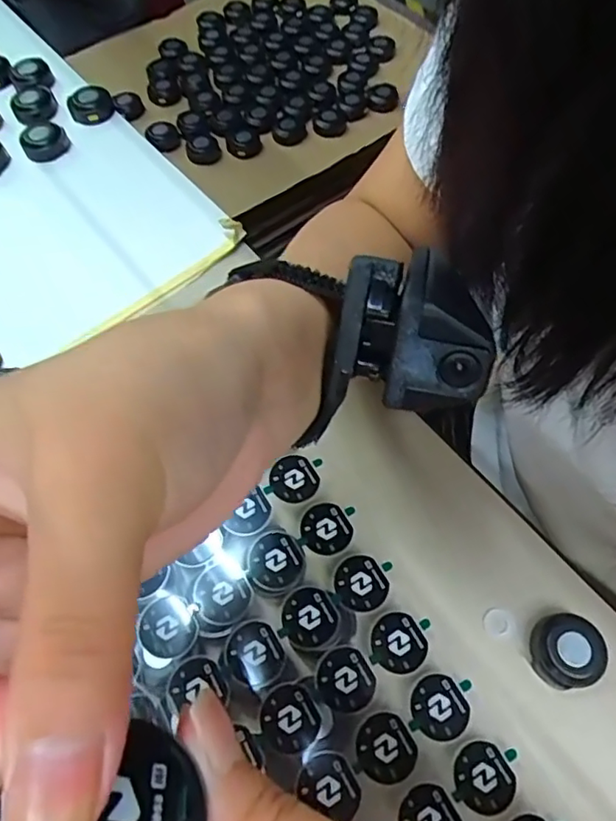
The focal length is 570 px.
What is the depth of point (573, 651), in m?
0.242
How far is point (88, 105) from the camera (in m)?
0.403
